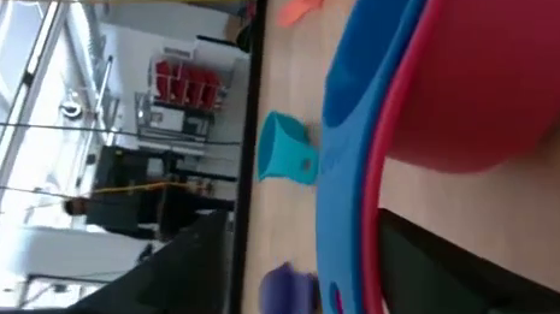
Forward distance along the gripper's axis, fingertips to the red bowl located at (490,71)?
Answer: 5 mm
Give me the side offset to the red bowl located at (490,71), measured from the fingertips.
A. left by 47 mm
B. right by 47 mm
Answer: B.
